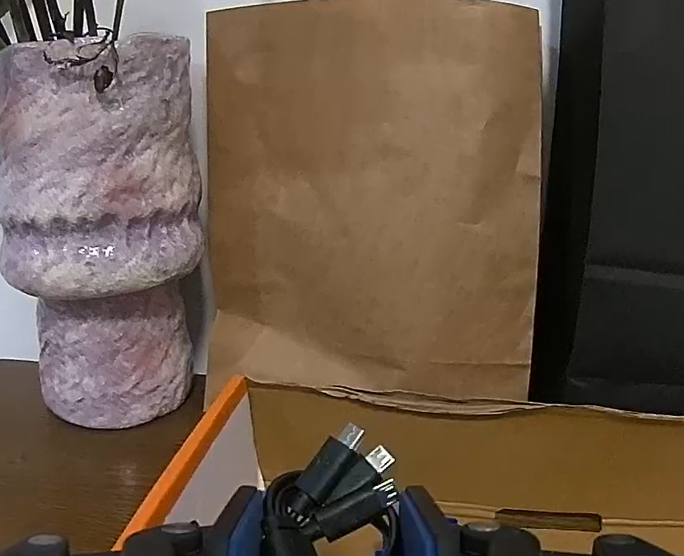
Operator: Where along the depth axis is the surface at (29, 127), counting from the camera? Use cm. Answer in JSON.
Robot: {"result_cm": 30.1}
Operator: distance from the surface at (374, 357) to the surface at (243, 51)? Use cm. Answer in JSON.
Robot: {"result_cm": 20.7}
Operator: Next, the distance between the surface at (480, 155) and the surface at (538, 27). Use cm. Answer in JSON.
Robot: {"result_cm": 9.1}
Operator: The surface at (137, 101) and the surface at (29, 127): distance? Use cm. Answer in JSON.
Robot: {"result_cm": 6.3}
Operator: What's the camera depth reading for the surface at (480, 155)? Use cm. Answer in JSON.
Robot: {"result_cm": 34.4}
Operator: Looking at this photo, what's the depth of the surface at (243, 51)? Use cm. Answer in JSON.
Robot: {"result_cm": 36.5}
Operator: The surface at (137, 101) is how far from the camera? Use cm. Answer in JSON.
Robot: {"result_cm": 31.7}
